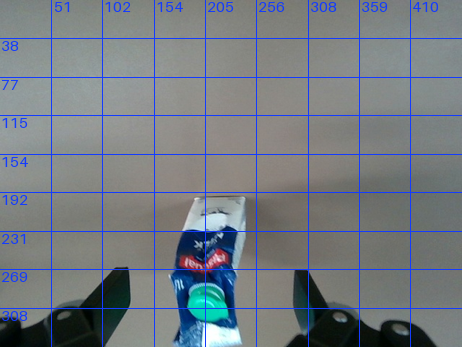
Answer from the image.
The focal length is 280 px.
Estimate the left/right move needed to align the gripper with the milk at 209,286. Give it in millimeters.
left by 8 mm
